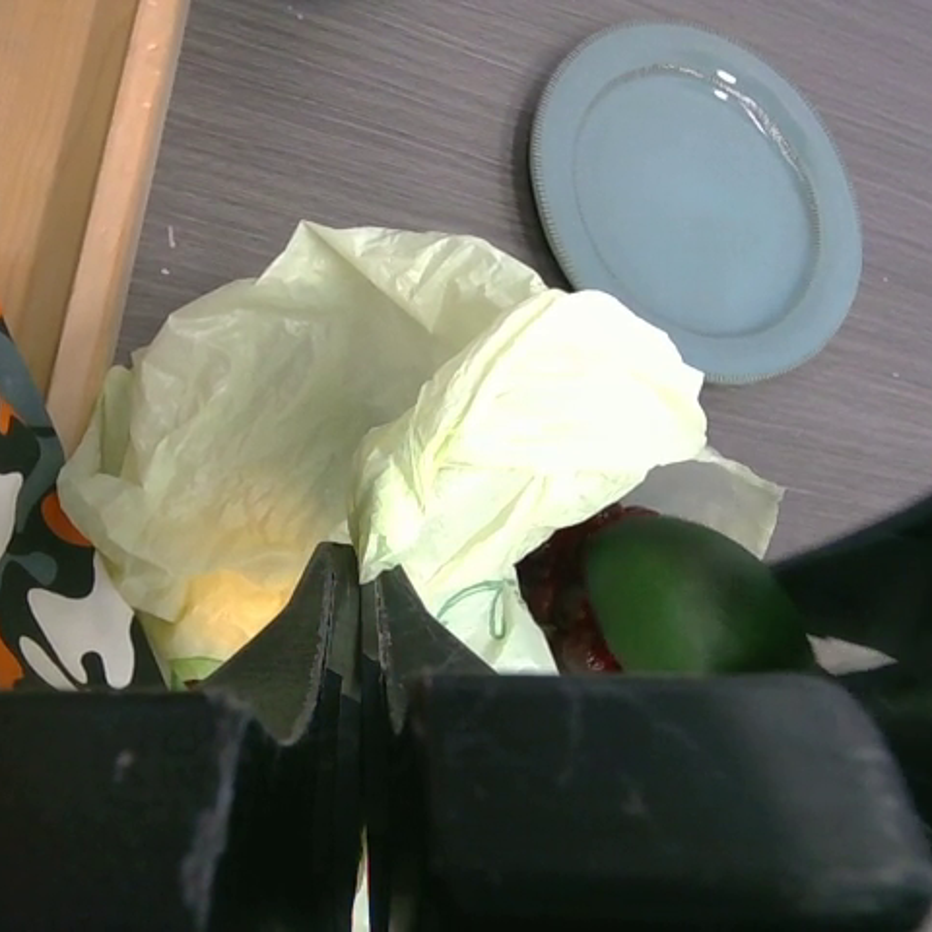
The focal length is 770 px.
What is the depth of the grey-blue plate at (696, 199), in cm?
45.2
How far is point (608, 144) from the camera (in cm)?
42.4
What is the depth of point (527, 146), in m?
0.417
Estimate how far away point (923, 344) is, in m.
0.480
